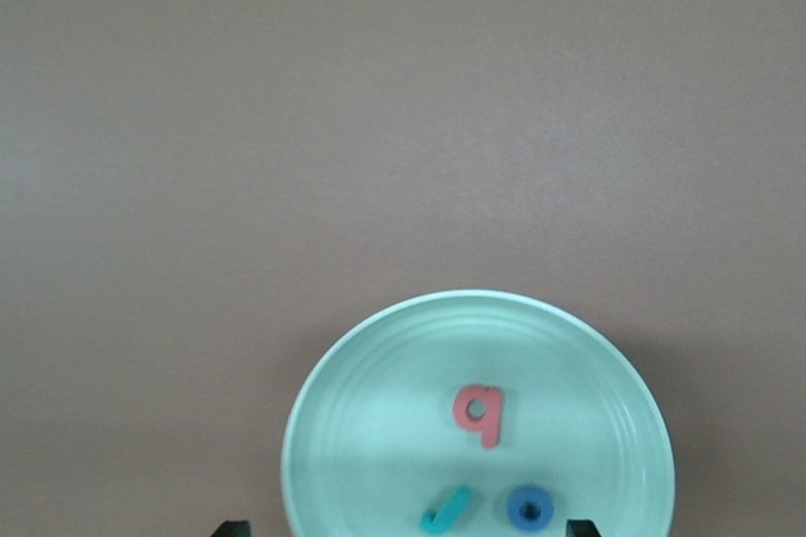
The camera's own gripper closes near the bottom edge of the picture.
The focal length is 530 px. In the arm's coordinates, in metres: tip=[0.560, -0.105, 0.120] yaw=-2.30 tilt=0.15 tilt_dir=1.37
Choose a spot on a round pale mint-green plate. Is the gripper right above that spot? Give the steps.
Round pale mint-green plate: at (376, 448)
Going straight down, the gripper lands at: (452, 411)
Gap right in the picture ≈ -0.043 m
Gap up in the picture ≈ -0.022 m
Picture right, in the arm's axes = (cos(yaw), sin(yaw)) = (cos(-2.30), sin(-2.30)) = (-0.666, -0.746)
Picture up, in the arm's axes = (-sin(yaw), cos(yaw)) = (0.746, -0.666)
Move = gap right × picture right + gap up × picture up = -0.043 × (-0.666, -0.746) + (-0.022) × (0.746, -0.666) = (0.012, 0.047) m
Target = tip + move = (0.560, -0.105) + (0.012, 0.047) = (0.572, -0.058) m
Length of the move = √(0.012² + 0.047²) = 0.049 m
Lined up (within 0.02 m)? 0.049 ≥ 0.02, so no
